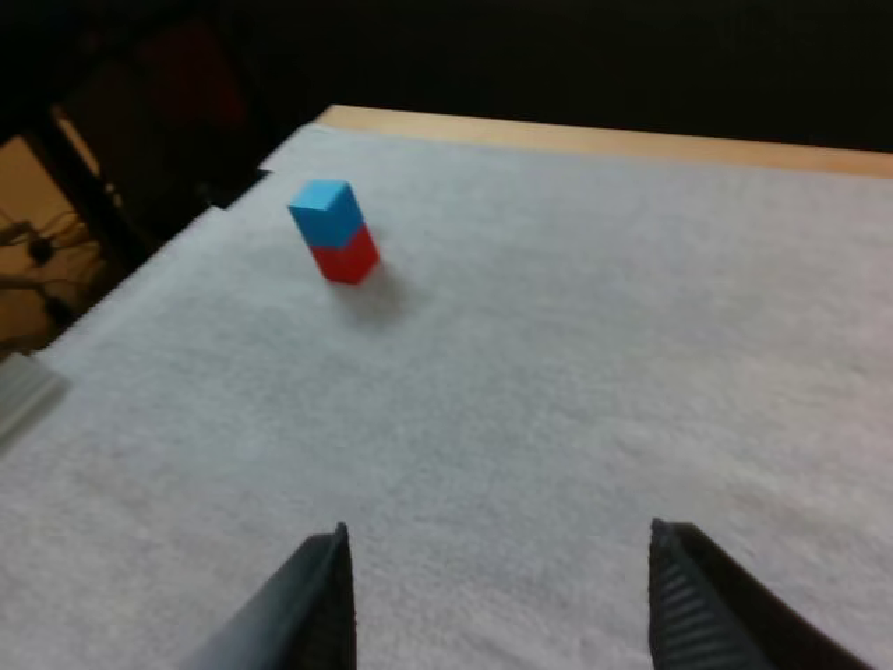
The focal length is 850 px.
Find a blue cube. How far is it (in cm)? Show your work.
Pixel: (327, 215)
Endpoints: (311, 182), (343, 246)
Span in pixels = √((343 − 311)² + (246 − 182)²) = 72 px
True span ≈ 5.9 cm
Depth = focal length × true span ÷ span in pixels = 850 × 5.9 ÷ 72 = 69.7 cm
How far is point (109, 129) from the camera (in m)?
2.087
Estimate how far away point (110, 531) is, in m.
0.588
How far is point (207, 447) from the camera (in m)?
0.623
